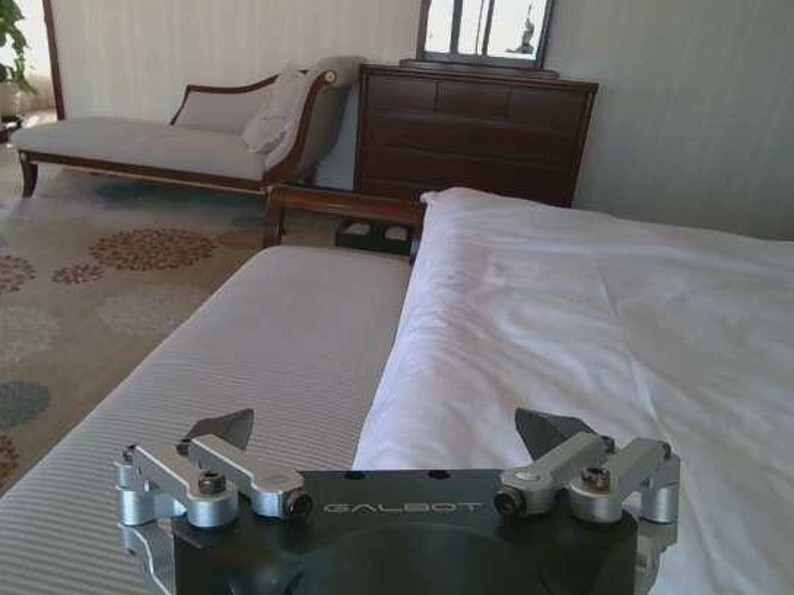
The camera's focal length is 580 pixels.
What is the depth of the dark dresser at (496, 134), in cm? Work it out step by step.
Actual size ~ 113.9 cm
Opposite edges: (358, 125), (584, 140)
Size in pixels = sqrt((584 - 358)**2 + (140 - 125)**2) = 226 px
Depth = focal length * actual size / size in pixels = 580 * 113.9 / 226 = 292.3 cm
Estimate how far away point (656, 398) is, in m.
0.715
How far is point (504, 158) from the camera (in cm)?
294.7
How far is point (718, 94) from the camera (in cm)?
305.2
